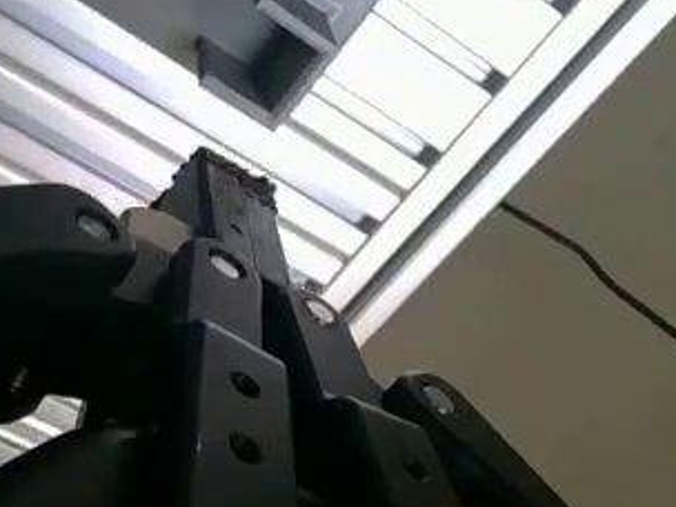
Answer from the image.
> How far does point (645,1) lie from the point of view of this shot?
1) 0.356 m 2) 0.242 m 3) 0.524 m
1
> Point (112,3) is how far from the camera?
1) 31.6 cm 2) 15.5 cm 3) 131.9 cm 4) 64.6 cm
1
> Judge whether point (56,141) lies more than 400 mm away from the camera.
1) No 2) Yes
1
